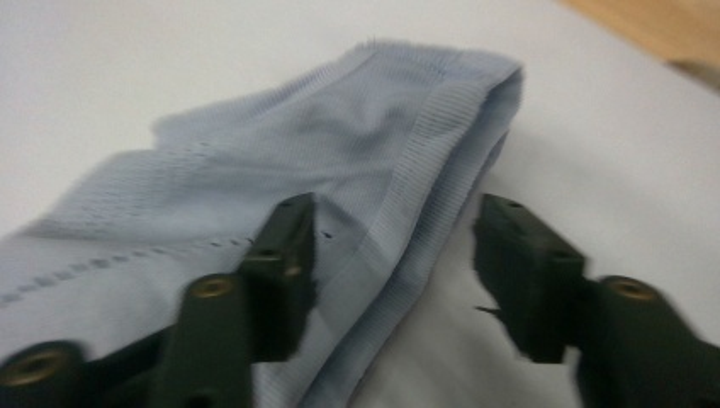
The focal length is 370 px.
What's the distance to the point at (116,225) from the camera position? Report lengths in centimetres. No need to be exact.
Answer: 12 cm
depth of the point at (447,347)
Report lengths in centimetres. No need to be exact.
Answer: 12 cm
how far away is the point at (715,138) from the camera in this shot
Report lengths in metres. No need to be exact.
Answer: 0.14 m
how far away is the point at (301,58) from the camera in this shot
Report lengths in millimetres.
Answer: 169 mm
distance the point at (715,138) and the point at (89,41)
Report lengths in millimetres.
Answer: 282 mm
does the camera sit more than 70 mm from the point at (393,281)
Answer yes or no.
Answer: yes
